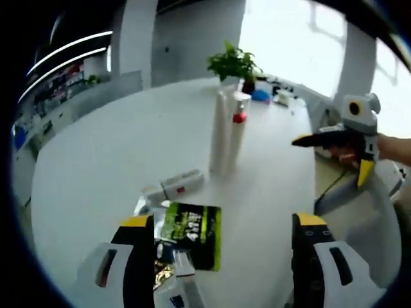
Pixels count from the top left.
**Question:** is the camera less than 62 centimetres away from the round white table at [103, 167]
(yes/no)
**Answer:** yes

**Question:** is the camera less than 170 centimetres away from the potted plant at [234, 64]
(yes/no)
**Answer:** yes

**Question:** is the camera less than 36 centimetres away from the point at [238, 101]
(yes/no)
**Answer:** yes

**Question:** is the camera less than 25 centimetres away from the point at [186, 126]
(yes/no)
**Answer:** no

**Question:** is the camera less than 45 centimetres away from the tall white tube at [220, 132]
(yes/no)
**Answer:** yes

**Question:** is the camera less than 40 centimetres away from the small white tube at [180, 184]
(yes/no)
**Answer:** yes

